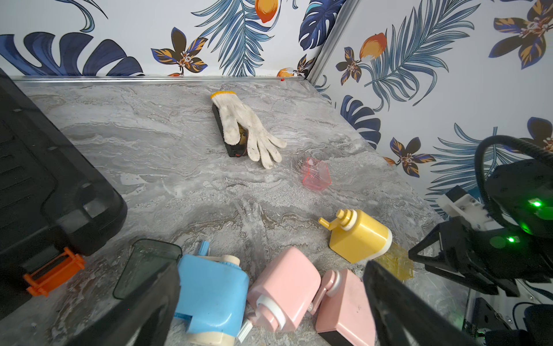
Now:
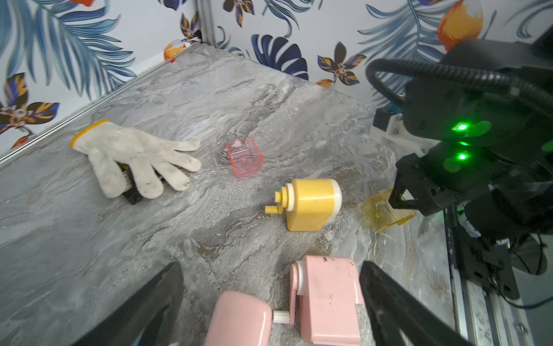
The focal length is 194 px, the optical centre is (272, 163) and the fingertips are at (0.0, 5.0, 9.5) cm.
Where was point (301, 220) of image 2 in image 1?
[347, 244]
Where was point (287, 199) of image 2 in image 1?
[349, 219]
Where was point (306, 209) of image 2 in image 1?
[361, 235]
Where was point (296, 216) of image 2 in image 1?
[347, 238]
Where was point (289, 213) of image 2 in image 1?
[340, 232]
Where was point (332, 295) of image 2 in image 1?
[360, 307]
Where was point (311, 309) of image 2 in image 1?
[342, 306]
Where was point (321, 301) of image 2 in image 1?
[351, 305]
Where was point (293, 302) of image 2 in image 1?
[321, 297]
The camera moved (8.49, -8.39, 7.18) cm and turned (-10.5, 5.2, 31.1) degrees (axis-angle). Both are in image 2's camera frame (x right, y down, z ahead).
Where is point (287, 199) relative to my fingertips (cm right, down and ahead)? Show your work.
Same point in image 1: (349, 219)
Lens distortion: small
With the camera's turn undone = (349, 219) rotated by (10.5, -5.2, -31.1) degrees = (337, 142)
Parallax in y = 142 - 199 = -57 px
Pixels from centre = 142 - 163 = -21 px
Depth = (focal length * move down - pixels from centre * move ahead) / parallax = (194 * (-8.39) - (-21) * 7.18) / (-57) = (-1627.66 - (-150.78)) / (-57) = -1476.88 / (-57) = 25.9 cm
Right of the camera ~ 2.0 cm
Down from the camera ~ 4.5 cm
From the fingertips = (right, down, depth) - fingertips = (2.0, 4.5, 25.9) - (0.0, 5.0, 9.5) = (2.0, -0.5, 16.4) cm
Between the fingers? no
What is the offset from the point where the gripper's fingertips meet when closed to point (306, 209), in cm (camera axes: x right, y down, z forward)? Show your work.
Same point in image 1: (361, 235)
Lens distortion: small
With the camera's turn undone = (361, 235) rotated by (10.5, -5.2, -31.1) degrees = (353, 149)
Parallax in y = 149 - 209 = -60 px
Pixels from centre = 149 - 163 = -14 px
Depth = (focal length * move down - pixels from centre * move ahead) / parallax = (194 * (-8.39) - (-14) * 7.18) / (-60) = (-1627.66 - (-100.52)) / (-60) = -1527.14 / (-60) = 25.5 cm
Right of the camera ~ 4.6 cm
Down from the camera ~ 5.6 cm
From the fingertips = (right, down, depth) - fingertips = (4.6, 5.6, 25.5) - (0.0, 5.0, 9.5) = (4.6, 0.6, 16.0) cm
Between the fingers? no
